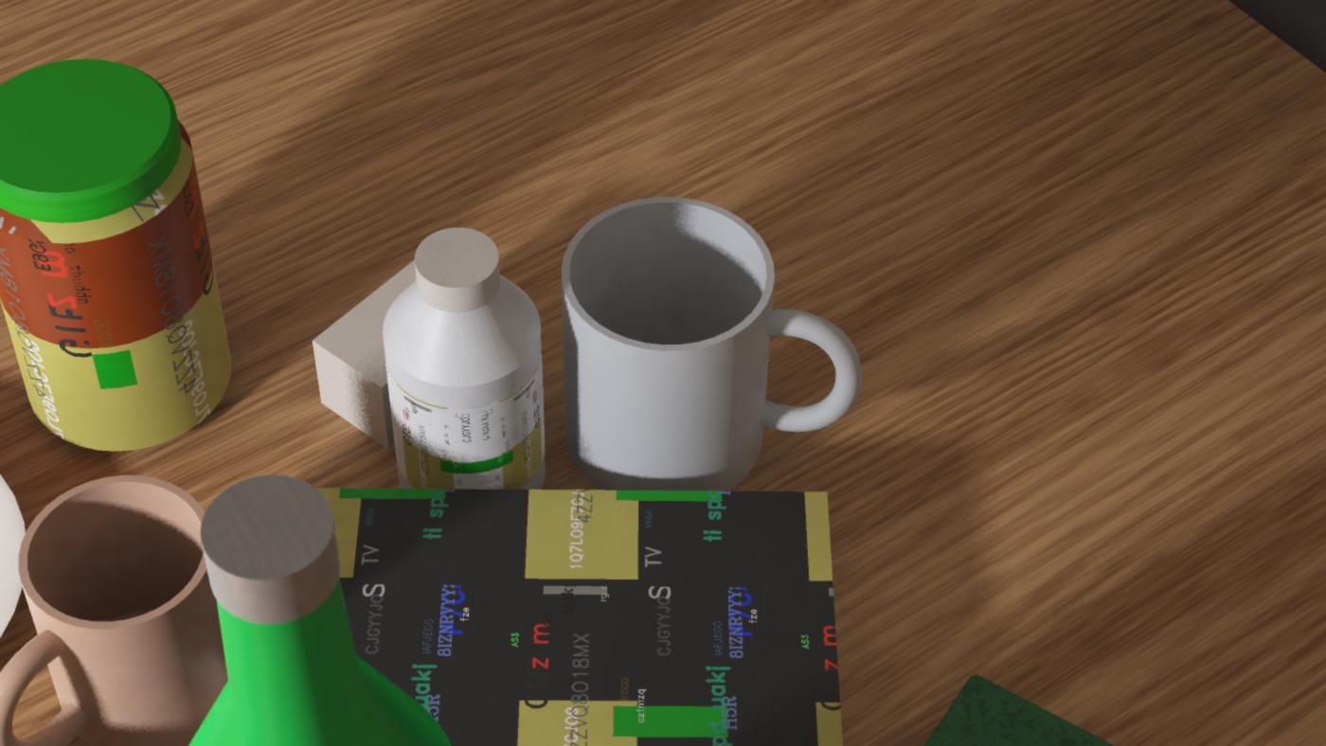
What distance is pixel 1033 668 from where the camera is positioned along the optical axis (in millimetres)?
872

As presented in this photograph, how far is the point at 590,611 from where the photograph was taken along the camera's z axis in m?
0.855

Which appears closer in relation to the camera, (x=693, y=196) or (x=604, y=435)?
(x=604, y=435)

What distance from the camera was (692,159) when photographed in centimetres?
105.0

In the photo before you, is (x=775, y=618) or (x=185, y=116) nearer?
(x=775, y=618)

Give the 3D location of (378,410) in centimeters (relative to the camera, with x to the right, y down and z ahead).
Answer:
(-11.2, 1.5, 92.2)

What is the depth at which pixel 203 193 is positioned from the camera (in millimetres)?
1031

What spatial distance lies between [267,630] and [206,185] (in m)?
0.527

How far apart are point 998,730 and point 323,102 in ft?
1.471

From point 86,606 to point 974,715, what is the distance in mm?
323

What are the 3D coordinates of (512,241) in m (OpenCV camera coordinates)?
(-0.065, -0.057, 1.014)

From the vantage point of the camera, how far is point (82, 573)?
0.847 m

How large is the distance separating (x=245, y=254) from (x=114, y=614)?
19.5cm

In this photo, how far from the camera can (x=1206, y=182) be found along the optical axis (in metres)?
1.045

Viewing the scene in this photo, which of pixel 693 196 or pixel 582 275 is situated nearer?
pixel 582 275

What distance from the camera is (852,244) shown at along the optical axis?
1016 mm

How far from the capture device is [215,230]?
101.6 centimetres
